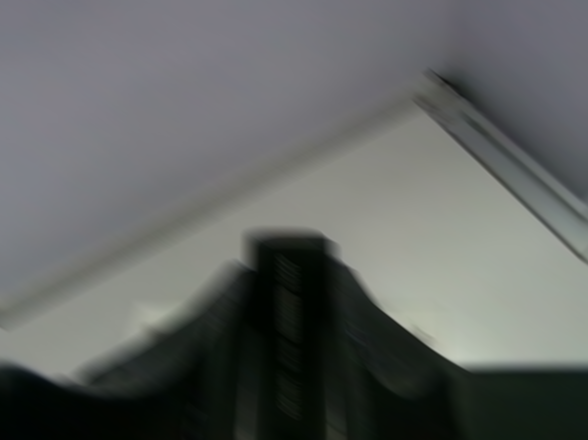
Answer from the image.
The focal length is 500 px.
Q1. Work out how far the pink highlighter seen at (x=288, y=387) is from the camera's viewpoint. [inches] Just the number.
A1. 5.3

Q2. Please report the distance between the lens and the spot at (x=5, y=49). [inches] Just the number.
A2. 14.5

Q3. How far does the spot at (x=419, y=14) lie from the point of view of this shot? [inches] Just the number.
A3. 20.3

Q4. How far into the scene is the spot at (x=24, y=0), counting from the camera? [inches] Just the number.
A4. 13.8

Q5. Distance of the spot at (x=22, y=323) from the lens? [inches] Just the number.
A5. 19.4

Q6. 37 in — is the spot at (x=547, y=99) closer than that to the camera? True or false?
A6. True

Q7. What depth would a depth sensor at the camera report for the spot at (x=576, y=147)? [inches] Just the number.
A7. 17.9

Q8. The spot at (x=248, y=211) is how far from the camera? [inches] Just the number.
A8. 20.1

